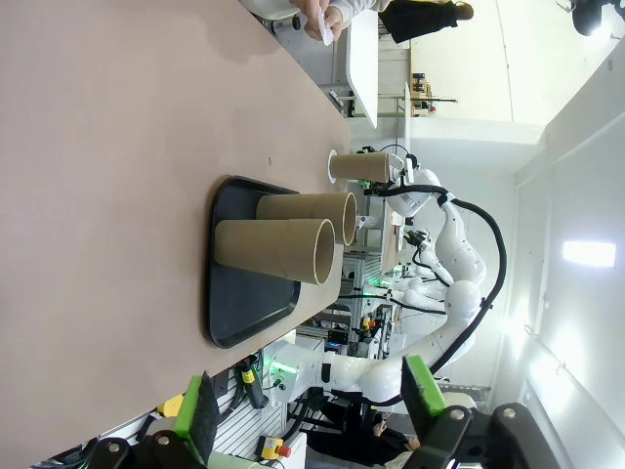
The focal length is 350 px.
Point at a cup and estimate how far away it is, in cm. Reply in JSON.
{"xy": [294, 249], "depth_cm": 42.7}
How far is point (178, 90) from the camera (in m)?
0.385
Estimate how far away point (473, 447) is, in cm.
8.6
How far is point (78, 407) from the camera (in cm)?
27.4
